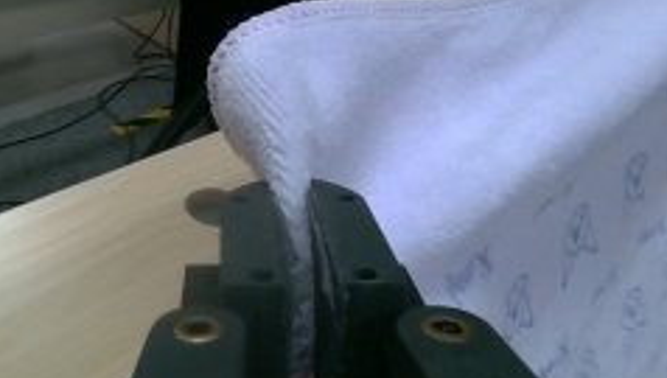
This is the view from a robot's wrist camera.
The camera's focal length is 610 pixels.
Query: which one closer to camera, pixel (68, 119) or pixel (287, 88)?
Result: pixel (287, 88)
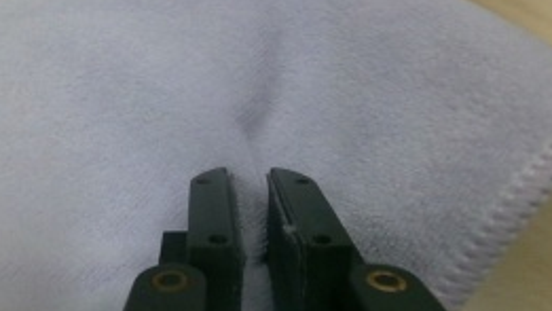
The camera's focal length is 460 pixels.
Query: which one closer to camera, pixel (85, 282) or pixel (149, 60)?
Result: pixel (85, 282)
